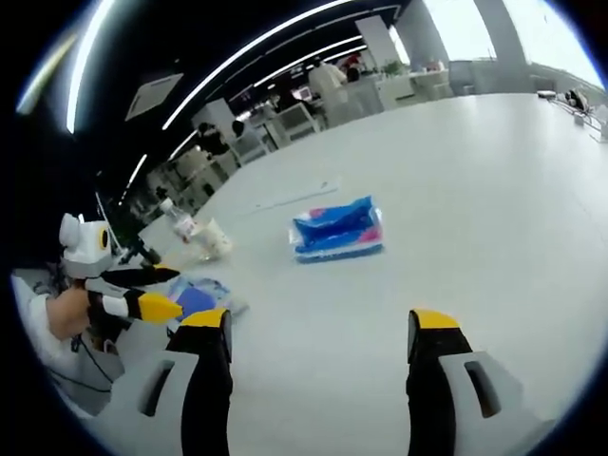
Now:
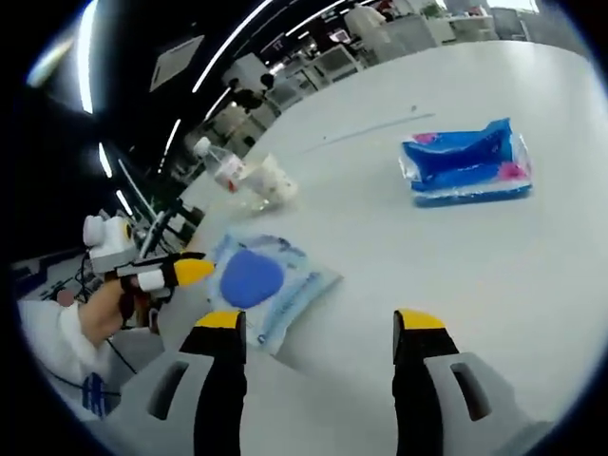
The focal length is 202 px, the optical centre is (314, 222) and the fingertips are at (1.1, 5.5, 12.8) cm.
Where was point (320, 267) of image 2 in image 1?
[236, 299]
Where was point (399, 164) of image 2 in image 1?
[289, 234]
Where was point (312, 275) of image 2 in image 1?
[230, 303]
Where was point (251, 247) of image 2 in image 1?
[196, 286]
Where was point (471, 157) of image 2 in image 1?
[341, 227]
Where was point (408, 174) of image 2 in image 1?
[293, 241]
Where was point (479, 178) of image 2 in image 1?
[345, 241]
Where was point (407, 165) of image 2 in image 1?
[294, 235]
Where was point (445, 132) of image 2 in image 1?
[330, 207]
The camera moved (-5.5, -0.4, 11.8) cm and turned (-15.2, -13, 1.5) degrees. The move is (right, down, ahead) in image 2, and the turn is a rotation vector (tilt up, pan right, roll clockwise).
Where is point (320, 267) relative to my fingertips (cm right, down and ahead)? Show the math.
In image 1: (236, 299)
Lens distortion: too large to triangulate
Depth ≈ 20.3 cm
Right of the camera = (x − centre x) × depth ÷ focal length = (320 − 314) × 20.3 ÷ 202 = 0.6 cm
Down from the camera = (y − centre y) × depth ÷ focal length = (267 − 222) × 20.3 ÷ 202 = 4.5 cm
Offset = (right, down, depth) − fingertips = (0.6, 4.5, 20.3) − (1.1, 5.5, 12.8) = (-0.5, -1.0, 7.5) cm
Between the fingers? no
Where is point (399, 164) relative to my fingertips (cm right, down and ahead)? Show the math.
In image 1: (289, 234)
Lens distortion: too large to triangulate
Depth ≈ 22.9 cm
Right of the camera ≈ 10.5 cm
Down from the camera ≈ -7.2 cm
Offset = (right, down, depth) − fingertips = (10.5, -7.2, 22.9) − (1.1, 5.5, 12.8) = (9.4, -12.7, 10.1) cm
Between the fingers? no
